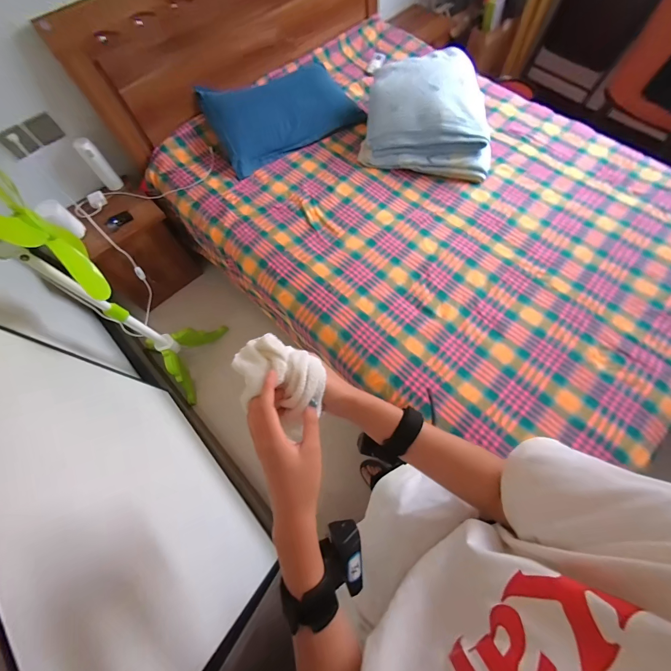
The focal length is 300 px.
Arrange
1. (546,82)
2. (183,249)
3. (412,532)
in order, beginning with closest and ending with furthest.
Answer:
(412,532), (183,249), (546,82)

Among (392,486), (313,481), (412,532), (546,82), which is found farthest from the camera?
(546,82)

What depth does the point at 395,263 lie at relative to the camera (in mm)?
1078

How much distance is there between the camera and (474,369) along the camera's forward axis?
0.90m

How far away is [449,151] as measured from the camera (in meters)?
1.18

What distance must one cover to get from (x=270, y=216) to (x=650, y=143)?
200.6 cm

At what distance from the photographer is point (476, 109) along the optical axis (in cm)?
119.2

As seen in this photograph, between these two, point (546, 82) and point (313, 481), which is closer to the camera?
point (313, 481)

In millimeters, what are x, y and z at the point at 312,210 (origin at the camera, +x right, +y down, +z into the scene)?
(-92, -500, 1188)

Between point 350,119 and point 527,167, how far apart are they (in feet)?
2.56

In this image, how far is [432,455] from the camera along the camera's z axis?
36.0 cm

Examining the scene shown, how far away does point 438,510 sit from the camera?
1.288 ft

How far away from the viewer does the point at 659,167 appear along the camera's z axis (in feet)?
3.75

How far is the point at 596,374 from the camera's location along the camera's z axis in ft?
2.89

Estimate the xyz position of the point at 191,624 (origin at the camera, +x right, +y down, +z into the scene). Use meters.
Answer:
(-0.249, 0.499, 0.514)

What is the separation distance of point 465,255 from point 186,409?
1.31 m

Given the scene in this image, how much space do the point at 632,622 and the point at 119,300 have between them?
1736 millimetres

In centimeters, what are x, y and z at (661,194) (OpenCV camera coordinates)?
(117.9, -50.9, 107.3)

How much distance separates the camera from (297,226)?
1.16 meters

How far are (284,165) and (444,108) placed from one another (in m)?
0.67

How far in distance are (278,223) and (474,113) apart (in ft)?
2.93

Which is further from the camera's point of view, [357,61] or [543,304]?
[357,61]

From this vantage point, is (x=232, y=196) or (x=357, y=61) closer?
(x=232, y=196)
